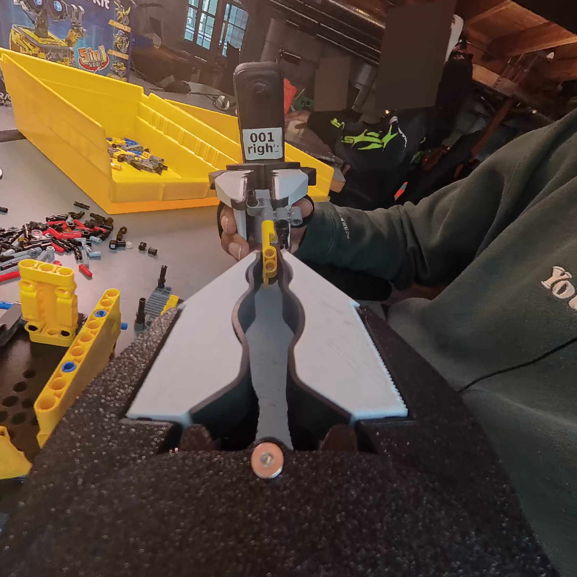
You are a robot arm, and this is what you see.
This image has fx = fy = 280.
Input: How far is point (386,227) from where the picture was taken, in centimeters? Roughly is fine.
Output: It's about 39 centimeters away.
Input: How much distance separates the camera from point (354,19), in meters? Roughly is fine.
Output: Around 4.50 meters.
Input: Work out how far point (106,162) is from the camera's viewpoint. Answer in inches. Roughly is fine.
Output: That's 11 inches.
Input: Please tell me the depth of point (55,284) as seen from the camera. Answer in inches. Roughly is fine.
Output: Roughly 5 inches.
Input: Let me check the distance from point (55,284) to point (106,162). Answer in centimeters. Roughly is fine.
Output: Best guess: 21 centimeters.
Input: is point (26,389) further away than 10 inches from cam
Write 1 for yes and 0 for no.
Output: 0
